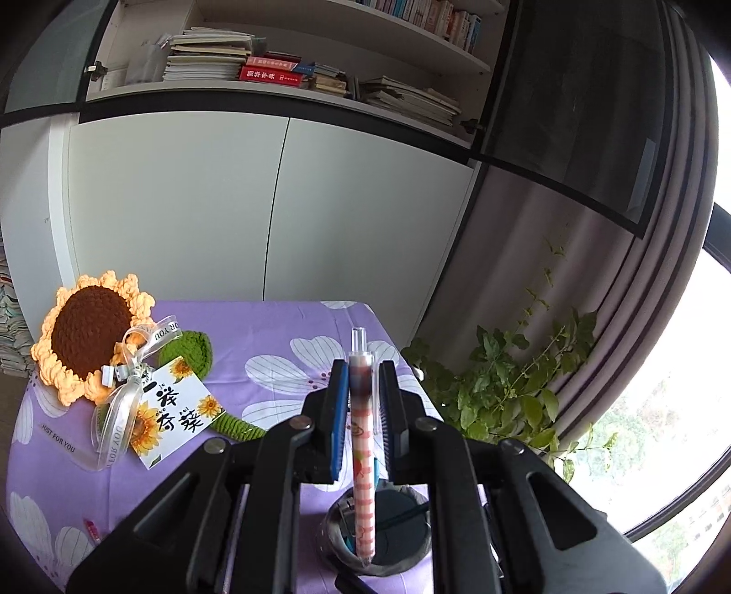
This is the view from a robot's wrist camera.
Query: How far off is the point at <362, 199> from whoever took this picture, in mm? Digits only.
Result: 639
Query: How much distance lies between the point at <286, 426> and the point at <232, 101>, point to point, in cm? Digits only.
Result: 59.8
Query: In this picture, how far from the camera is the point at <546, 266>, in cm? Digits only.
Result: 59.5
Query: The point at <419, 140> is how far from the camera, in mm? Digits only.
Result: 616
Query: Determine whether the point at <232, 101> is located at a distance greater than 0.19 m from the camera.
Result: Yep
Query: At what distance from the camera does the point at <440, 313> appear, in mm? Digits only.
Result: 954
